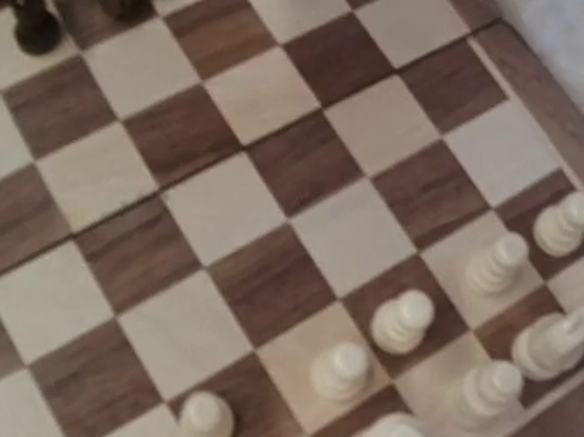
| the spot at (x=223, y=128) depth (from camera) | 11 inches |
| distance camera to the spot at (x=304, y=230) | 11 inches |
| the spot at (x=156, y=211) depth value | 11 inches |
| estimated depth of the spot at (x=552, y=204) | 11 inches |
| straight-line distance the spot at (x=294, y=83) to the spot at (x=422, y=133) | 2 inches |
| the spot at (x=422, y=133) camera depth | 12 inches |
